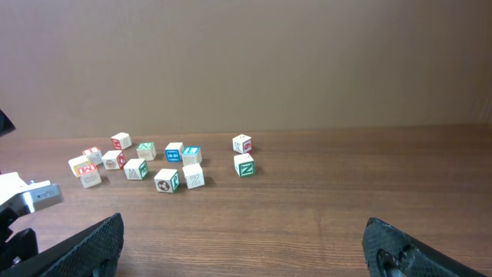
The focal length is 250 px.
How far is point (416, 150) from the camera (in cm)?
49.2
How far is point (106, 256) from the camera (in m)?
0.084
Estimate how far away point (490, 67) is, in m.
0.528
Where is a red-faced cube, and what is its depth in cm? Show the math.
Pixel: (241, 141)
Edges: (232, 145), (252, 143)
Size in the image = √((252 - 232)² + (145 - 143)²) = 20 px
Physical size ≈ 4.1 cm
Depth = focal length × physical size / size in the image = 250 × 4.1 / 20 = 51.2 cm
